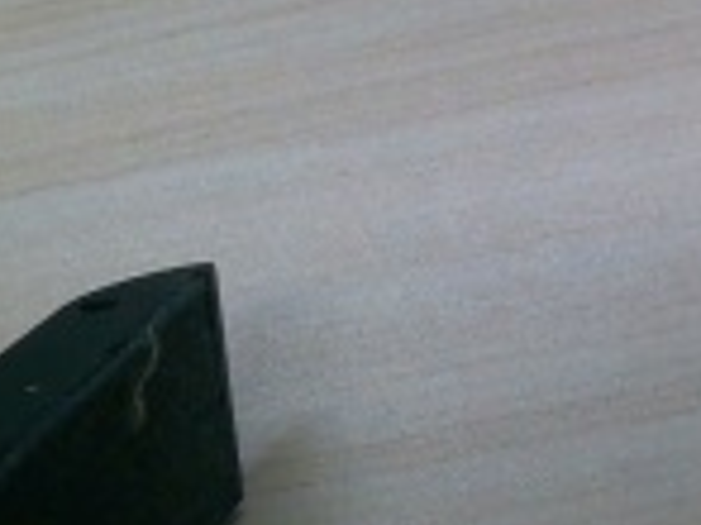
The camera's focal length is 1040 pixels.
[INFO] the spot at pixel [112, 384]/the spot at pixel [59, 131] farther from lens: The spot at pixel [59, 131]
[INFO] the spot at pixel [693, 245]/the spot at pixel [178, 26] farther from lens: The spot at pixel [178, 26]
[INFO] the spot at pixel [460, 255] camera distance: 4.5 inches
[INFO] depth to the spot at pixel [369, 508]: 4.1 inches
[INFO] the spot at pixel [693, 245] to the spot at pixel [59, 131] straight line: 3.0 inches
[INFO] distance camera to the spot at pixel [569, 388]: 4.1 inches
